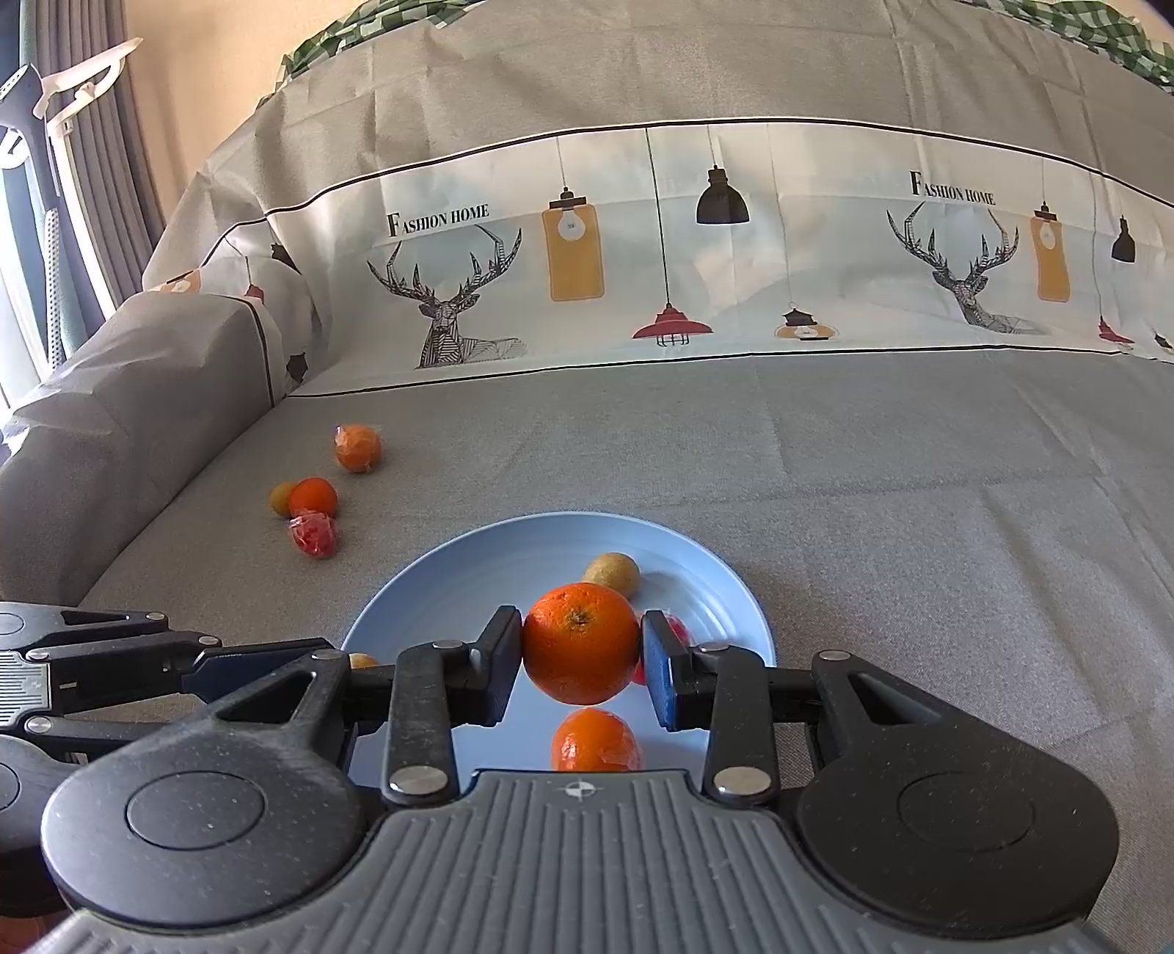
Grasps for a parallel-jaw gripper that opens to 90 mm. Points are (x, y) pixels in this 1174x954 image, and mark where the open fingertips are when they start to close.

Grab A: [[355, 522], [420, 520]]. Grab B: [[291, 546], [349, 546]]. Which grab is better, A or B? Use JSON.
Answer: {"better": "B", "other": "misses"}

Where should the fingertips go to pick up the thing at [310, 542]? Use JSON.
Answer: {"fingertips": [[292, 546], [346, 547]]}

